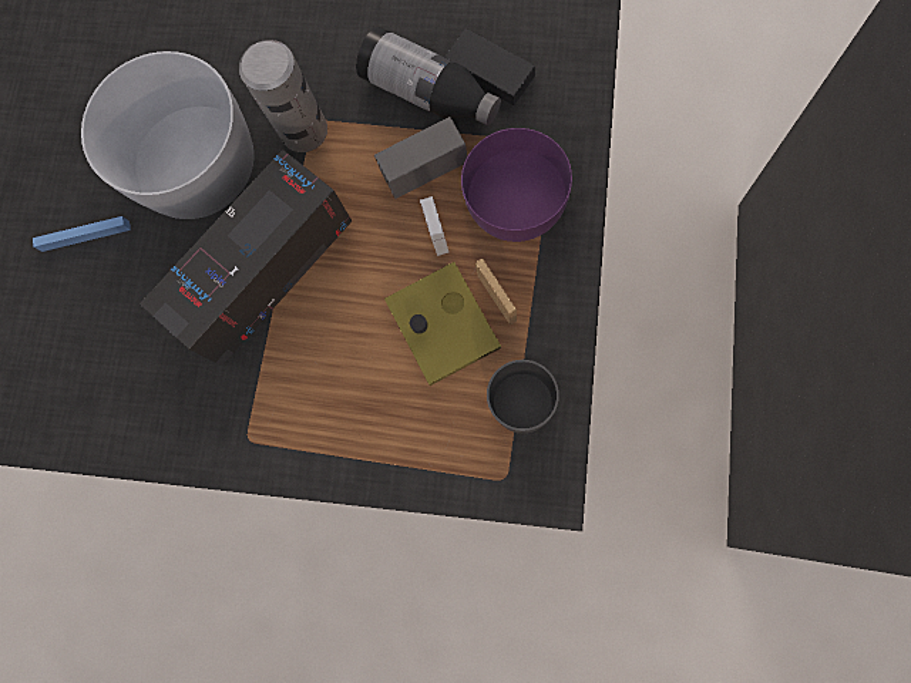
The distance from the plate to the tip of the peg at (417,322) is 1.3 cm.
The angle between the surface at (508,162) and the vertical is 90 degrees.
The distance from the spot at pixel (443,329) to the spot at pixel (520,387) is 9.7 cm.
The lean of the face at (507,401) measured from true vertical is 90 degrees.
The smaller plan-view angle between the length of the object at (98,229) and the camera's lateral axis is 12 degrees.
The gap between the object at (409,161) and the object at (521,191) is 1.0 cm.
